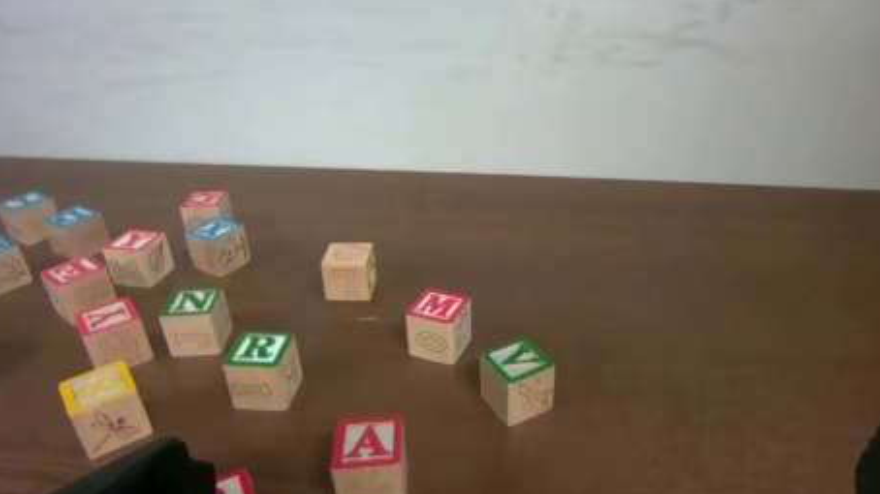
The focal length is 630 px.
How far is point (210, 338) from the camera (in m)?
0.38
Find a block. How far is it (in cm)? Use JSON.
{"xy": [367, 454], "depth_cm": 27.7}
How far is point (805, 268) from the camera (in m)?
0.48
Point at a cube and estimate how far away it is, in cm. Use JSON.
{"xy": [518, 367], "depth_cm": 32.9}
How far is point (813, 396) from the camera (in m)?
0.36
